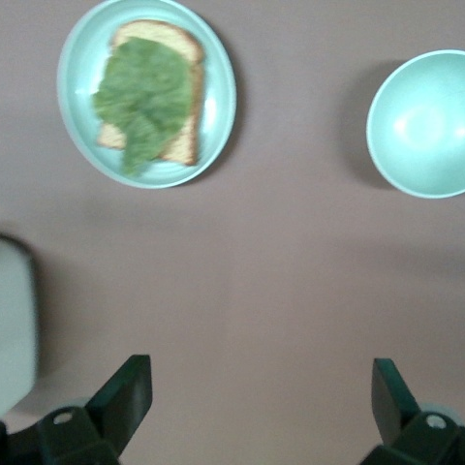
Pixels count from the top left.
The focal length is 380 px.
fingertip plane to the green bowl near <441, 121> (centimetres): 24.5
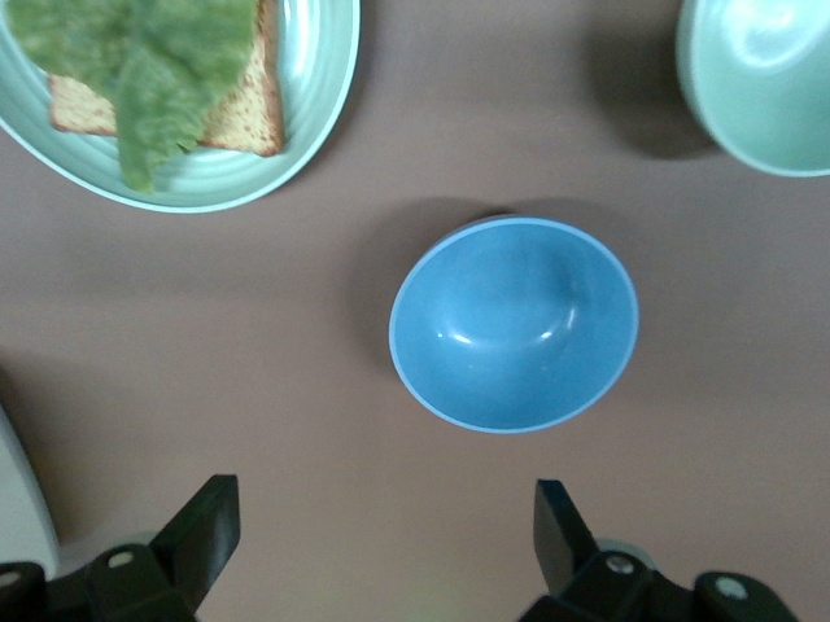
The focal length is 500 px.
fingertip plane to the green bowl near <754, 57> (centimetres): 10.2
